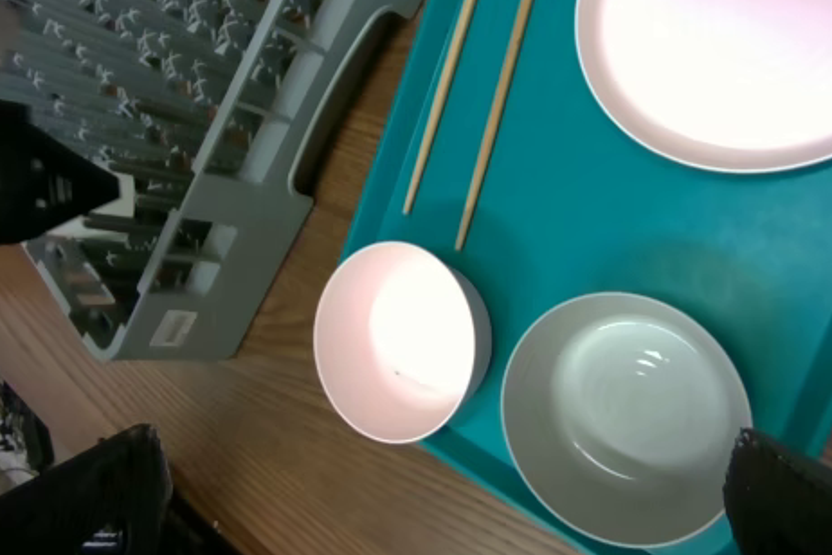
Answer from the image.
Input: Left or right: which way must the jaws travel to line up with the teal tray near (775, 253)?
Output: right
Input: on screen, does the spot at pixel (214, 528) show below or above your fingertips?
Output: below
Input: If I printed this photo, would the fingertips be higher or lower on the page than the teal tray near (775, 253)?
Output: lower
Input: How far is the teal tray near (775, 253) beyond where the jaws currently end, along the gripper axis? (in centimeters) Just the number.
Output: 19.5
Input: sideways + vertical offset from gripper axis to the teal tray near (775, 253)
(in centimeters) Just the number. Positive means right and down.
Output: [16.7, 5.5]
